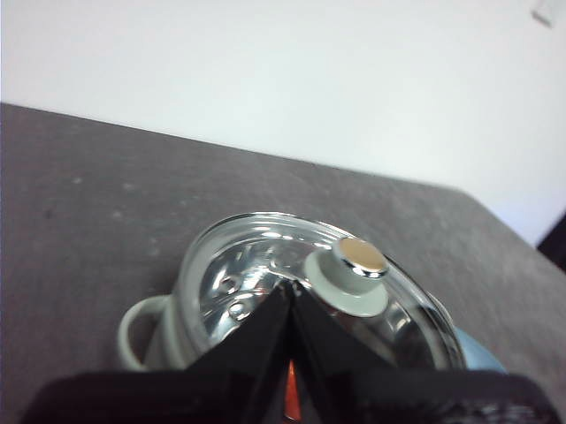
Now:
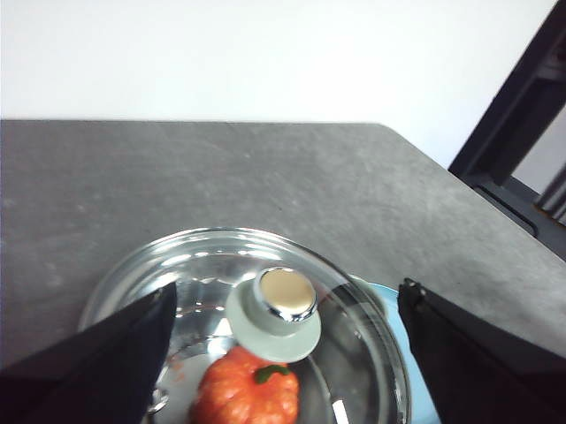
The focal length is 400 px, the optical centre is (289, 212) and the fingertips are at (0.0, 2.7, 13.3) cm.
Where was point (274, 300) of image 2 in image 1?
[350, 259]
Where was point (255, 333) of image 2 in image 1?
[329, 287]
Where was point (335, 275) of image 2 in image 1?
[403, 280]
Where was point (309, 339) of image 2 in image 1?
[374, 305]
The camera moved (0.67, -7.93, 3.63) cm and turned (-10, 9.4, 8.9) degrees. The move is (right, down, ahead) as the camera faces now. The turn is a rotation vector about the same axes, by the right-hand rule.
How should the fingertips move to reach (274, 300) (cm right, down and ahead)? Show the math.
Same point in image 1: (350, 259)
Lens distortion: small
Corrected for the turn = (350, 259) rotated by (10, -9.4, -8.9) degrees = (285, 184)
Shift in y = 184 - 300 = -116 px
Pixels from centre = 184 - 212 = -28 px
Depth = (focal length × move down - pixels from centre × move ahead) / shift = (400 × (-7.93) - (-28) × 3.63) / (-116) = (-3172 - (-101.64)) / (-116) = -3070.36 / (-116) = 26.5 cm
Right of the camera = (x - centre x) × depth / focal length = (274 - 289) × 26.5 / 400 = -1.0 cm
Down from the camera = (y - centre y) × depth / focal length = (300 - 212) × 26.5 / 400 = 5.8 cm
Offset = (right, down, depth) - fingertips = (-1.0, 5.8, 26.5) - (0.0, 2.7, 13.3) = (-1.0, 3.1, 13.2) cm
Between the fingers? no
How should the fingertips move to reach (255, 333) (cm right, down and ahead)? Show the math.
Same point in image 1: (329, 287)
Lens distortion: small
Corrected for the turn = (329, 287) rotated by (10, -9.4, -8.9) degrees = (269, 214)
Shift in y = 214 - 333 = -119 px
Pixels from centre = 214 - 212 = 2 px
Depth = (focal length × move down - pixels from centre × move ahead) / shift = (400 × (-7.93) - 2 × 3.63) / (-119) = (-3172 - 7.26) / (-119) = -3179.26 / (-119) = 26.7 cm
Right of the camera = (x - centre x) × depth / focal length = (255 - 289) × 26.7 / 400 = -2.3 cm
Down from the camera = (y - centre y) × depth / focal length = (333 - 212) × 26.7 / 400 = 8.1 cm
Offset = (right, down, depth) - fingertips = (-2.3, 8.1, 26.7) - (0.0, 2.7, 13.3) = (-2.3, 5.4, 13.4) cm
Between the fingers? no
